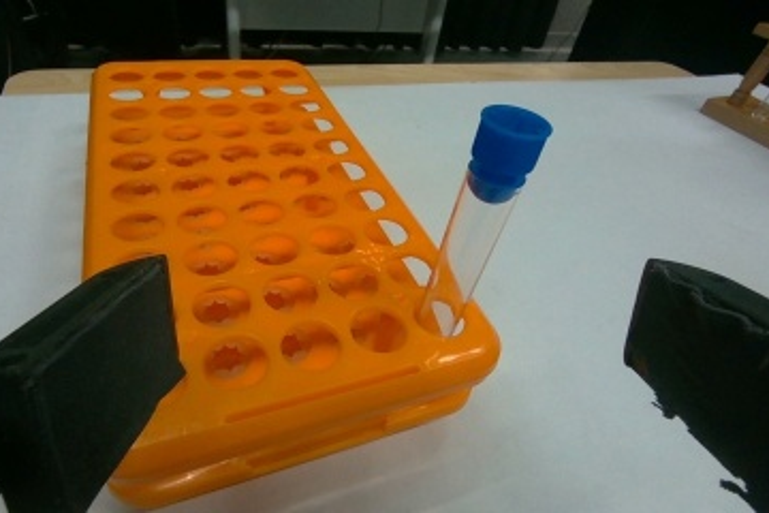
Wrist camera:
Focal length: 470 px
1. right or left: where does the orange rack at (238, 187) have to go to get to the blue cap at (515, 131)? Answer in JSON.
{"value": "right"}
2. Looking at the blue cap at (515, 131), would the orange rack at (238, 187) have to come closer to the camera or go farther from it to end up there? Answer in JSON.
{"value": "closer"}
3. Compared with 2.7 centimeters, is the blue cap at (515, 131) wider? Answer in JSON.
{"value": false}
